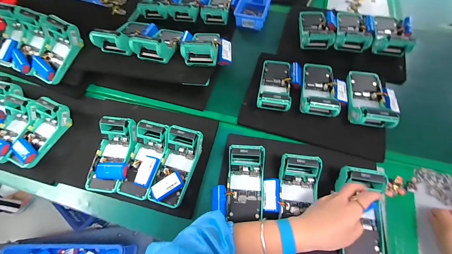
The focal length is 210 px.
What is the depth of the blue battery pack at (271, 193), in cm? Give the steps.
Edges: (271, 178), (271, 212)
Physical size ≈ 7.1 cm
Size in pixels = 212 − 178 = 34 px
Depth = focal length × physical size ÷ size in pixels = 210 × 7.1 ÷ 34 = 43.9 cm
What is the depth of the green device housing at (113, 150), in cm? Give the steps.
Edges: (120, 117), (103, 192)
Physical size ≈ 18.2 cm
Size in pixels = √((120 − 103)² + (192 − 117)²) = 77 px
Depth = focal length × physical size ÷ size in pixels = 210 × 18.2 ÷ 77 = 49.6 cm
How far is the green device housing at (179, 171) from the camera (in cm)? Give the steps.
Edges: (188, 128), (165, 206)
Physical size ≈ 18.2 cm
Size in pixels = √((188 − 165)² + (206 − 128)²) = 81 px
Depth = focal length × physical size ÷ size in pixels = 210 × 18.2 ÷ 81 = 47.2 cm
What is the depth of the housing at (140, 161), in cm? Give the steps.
Edges: (154, 122), (132, 198)
Physical size ≈ 18.7 cm
Size in pixels = √((154 − 132)² + (198 − 122)²) = 79 px
Depth = focal length × physical size ÷ size in pixels = 210 × 18.7 ÷ 79 = 49.7 cm
